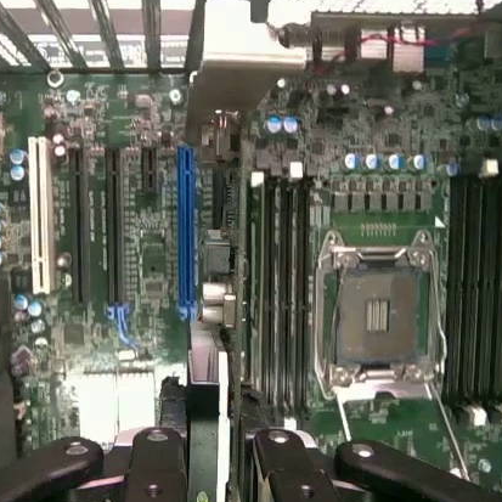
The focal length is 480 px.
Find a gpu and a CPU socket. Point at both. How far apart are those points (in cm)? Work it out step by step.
Gpu: pixel (209, 361), depth ≈ 13.7 cm
CPU socket: pixel (381, 314), depth ≈ 29.0 cm
Offset in the image plane ≈ 11.2 cm
Depth offset = 29.0 − 13.7 = 15.3 cm
Total distance = √(offset in the image plane² + depth offset²) = √(11.2² + 15.3²) = 19.0 cm
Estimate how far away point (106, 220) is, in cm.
27.5
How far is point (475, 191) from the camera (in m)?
0.283
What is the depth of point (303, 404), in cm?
29.1
